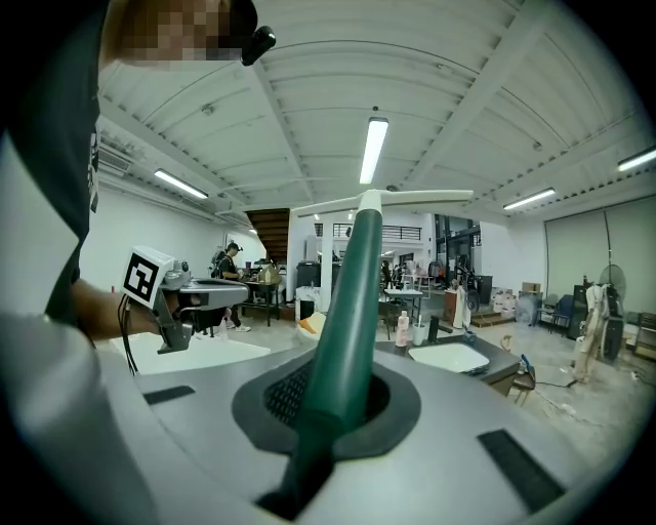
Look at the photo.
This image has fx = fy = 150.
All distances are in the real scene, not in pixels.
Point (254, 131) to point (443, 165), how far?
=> 278.6 centimeters
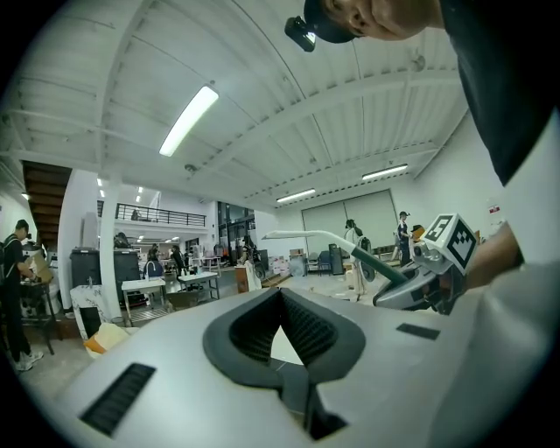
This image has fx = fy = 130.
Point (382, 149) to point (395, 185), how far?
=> 228.6 centimeters
